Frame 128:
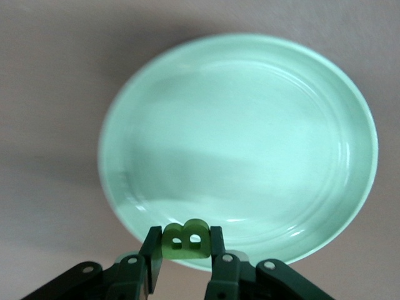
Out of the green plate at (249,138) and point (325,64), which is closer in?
point (325,64)

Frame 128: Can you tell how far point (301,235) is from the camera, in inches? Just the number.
8.2

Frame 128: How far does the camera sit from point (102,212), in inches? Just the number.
9.2

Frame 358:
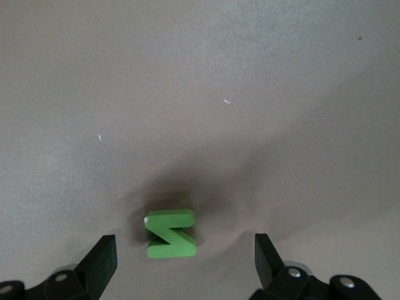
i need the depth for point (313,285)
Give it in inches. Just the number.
4.0

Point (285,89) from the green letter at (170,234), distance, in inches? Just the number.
4.4

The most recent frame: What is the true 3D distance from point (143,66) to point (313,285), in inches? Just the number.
5.5

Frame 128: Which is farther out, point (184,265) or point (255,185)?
point (184,265)

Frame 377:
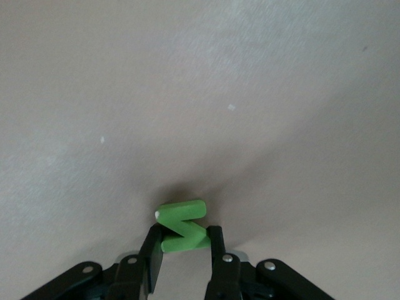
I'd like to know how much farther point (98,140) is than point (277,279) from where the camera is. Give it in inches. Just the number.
1.9

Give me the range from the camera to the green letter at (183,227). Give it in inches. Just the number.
5.8

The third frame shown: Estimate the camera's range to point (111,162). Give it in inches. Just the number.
5.9

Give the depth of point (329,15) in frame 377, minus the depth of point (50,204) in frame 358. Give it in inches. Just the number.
-0.9

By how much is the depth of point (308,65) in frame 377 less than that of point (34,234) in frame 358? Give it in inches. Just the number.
0.9

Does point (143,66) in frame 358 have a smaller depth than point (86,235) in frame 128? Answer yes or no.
Yes.

